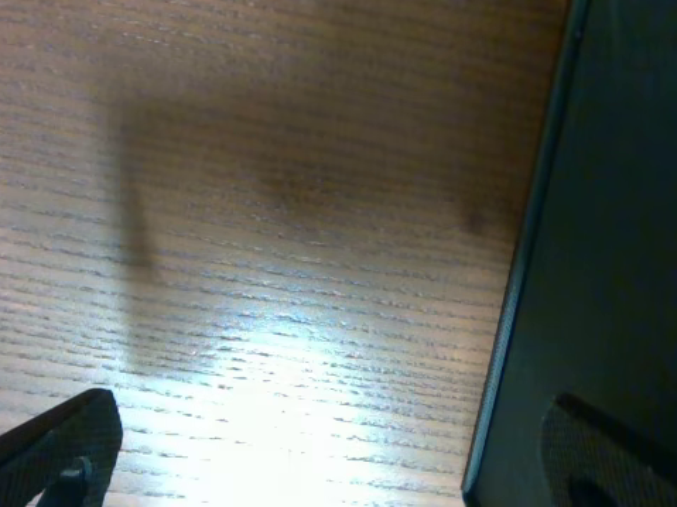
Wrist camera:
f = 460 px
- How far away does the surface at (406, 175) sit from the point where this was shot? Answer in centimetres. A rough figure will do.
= 13
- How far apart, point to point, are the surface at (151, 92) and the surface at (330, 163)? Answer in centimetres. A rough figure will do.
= 5
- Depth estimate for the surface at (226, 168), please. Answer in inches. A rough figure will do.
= 5
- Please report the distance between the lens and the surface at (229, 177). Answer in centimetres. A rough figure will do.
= 12
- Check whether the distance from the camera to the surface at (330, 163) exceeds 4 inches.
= yes
